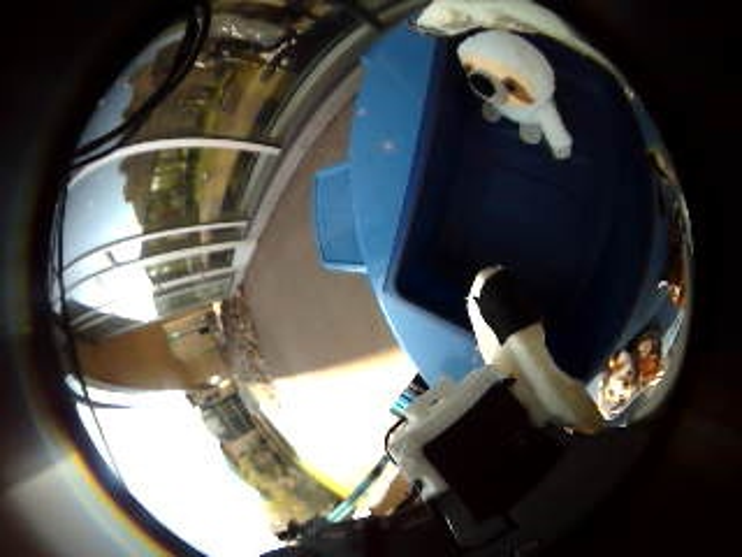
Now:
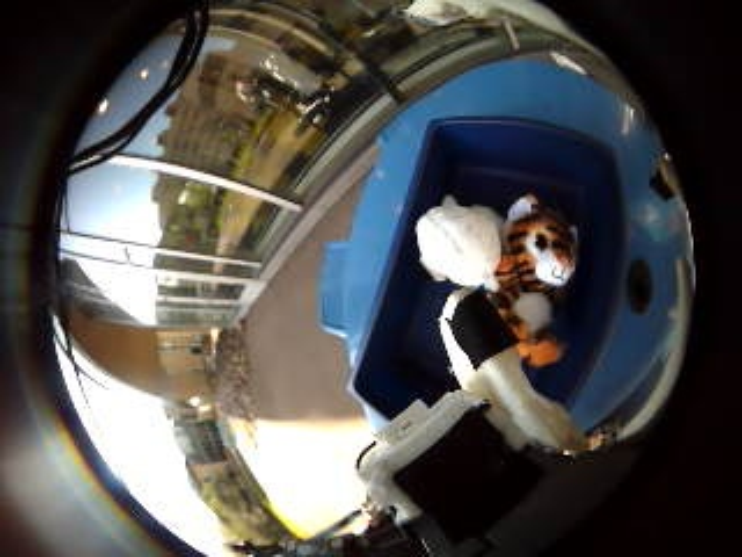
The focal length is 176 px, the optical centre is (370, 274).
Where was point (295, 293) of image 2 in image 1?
[288, 243]
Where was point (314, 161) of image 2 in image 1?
[286, 102]
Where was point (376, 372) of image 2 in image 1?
[415, 266]
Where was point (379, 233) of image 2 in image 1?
[388, 114]
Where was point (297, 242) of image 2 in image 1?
[282, 189]
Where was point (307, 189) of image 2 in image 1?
[283, 129]
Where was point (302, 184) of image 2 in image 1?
[277, 126]
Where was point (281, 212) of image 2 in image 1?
[259, 161]
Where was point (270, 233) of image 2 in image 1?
[250, 186]
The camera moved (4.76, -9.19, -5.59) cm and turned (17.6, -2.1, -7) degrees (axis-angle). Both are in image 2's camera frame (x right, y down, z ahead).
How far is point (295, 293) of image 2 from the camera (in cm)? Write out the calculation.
In image 1: (288, 243)
Lens distortion: small
Without the rotation = (288, 243) rotated by (-17.6, 2.1, 7) degrees = (298, 288)
Parallax in y = 288 - 293 = -5 px, too small to triangulate
Estimated depth ≈ 191.1 cm
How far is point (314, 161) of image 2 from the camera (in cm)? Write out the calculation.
In image 1: (286, 102)
Lens distortion: too large to triangulate
Estimated depth ≈ 138.7 cm
